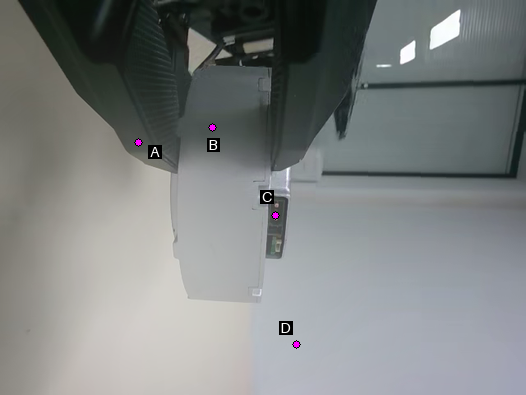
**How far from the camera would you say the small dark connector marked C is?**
The camera is 10.4 cm from the small dark connector marked C.

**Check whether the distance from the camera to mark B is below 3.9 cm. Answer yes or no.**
no

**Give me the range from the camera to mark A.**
7.4 cm from the camera.

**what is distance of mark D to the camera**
It's roughly 81.9 cm from the lens.

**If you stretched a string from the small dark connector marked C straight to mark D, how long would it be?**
The distance is about 80.7 cm.

